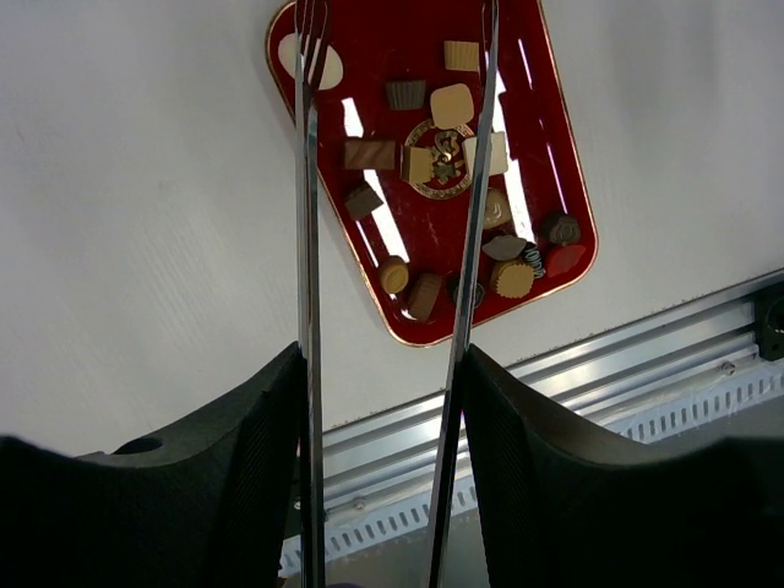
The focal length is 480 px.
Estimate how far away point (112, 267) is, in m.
0.32
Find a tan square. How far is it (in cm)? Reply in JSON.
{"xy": [450, 103], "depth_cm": 30.8}
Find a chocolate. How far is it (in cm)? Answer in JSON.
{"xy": [365, 153], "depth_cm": 30.6}
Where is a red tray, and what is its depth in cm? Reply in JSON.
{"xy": [385, 42], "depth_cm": 30.0}
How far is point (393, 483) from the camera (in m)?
0.42
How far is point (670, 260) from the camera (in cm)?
38.6
